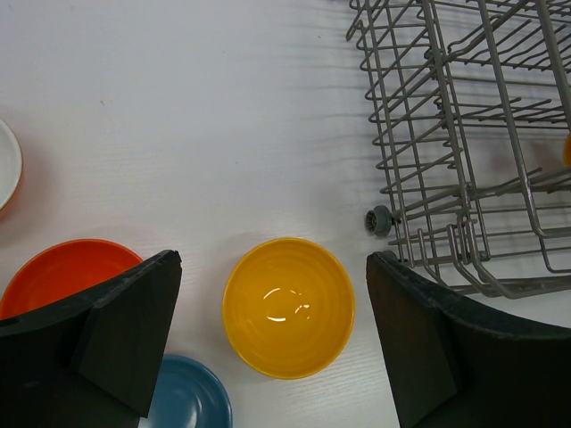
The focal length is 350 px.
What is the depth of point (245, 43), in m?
0.420
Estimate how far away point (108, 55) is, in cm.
37.1
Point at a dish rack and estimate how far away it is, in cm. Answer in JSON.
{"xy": [470, 98], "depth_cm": 47.6}
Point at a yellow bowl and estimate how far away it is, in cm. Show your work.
Position in the image: (288, 302)
Edge pixels: (288, 238), (288, 378)
Size in pixels = 378 − 238 = 140 px
True size ≈ 12.5 cm
Distance from the camera = focal length × true size ÷ size in pixels = 350 × 12.5 ÷ 140 = 31.2 cm
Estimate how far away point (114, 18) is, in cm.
38.2
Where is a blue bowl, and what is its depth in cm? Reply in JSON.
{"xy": [189, 397], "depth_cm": 31.1}
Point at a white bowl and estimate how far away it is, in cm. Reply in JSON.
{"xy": [11, 152], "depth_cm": 29.3}
